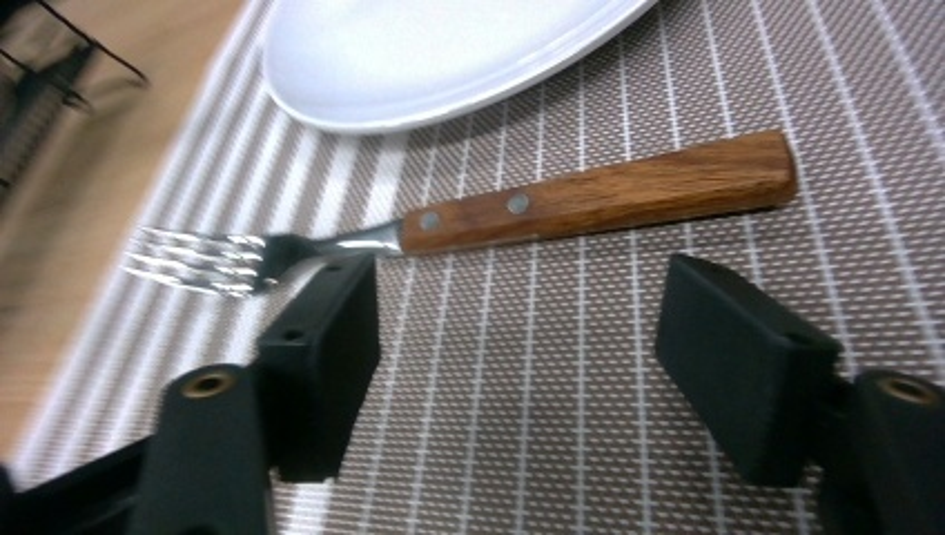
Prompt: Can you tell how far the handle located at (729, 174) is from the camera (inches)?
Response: 4.1 inches

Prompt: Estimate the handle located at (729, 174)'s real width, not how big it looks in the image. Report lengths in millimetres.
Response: 15 millimetres

